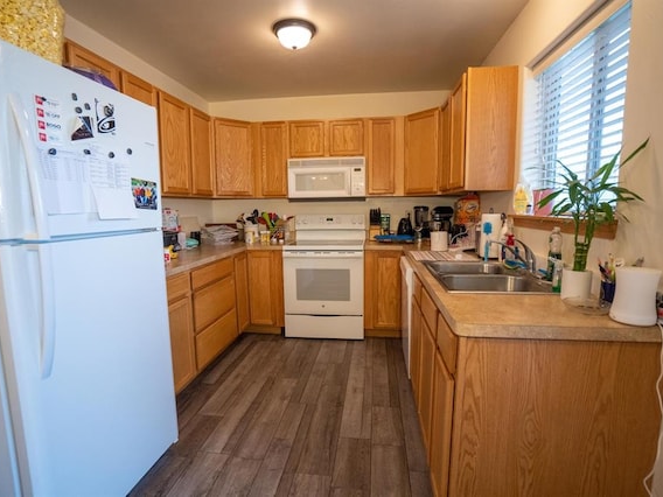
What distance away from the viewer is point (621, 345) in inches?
37.0

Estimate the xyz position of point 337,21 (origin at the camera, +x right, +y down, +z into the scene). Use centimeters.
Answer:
(4, -144, 202)

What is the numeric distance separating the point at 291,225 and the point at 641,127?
292cm

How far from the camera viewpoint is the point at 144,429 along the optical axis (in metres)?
1.43

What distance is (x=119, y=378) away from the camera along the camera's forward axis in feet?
4.22

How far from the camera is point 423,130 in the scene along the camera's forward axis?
294 centimetres

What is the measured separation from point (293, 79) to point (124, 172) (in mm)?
2180

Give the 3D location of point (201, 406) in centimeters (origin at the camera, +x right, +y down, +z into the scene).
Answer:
(-82, 99, 202)

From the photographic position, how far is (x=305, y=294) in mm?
2982

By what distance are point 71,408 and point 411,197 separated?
3.09 metres

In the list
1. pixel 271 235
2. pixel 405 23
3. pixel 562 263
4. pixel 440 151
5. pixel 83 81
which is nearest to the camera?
pixel 83 81

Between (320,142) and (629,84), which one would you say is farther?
(320,142)

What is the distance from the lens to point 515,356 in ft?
3.26

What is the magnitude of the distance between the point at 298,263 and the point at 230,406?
131cm

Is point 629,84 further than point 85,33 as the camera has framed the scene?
No

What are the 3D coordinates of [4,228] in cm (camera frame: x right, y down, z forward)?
(-91, -6, 90)

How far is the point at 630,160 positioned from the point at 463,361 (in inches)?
36.9

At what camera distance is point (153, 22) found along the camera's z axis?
80.3 inches

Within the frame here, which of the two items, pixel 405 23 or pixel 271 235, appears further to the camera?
pixel 271 235

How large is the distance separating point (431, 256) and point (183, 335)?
174cm

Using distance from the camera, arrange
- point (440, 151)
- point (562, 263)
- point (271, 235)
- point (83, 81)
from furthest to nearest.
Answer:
point (271, 235) > point (440, 151) > point (562, 263) > point (83, 81)

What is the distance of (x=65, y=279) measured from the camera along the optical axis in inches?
41.2

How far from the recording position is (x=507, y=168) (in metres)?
2.05
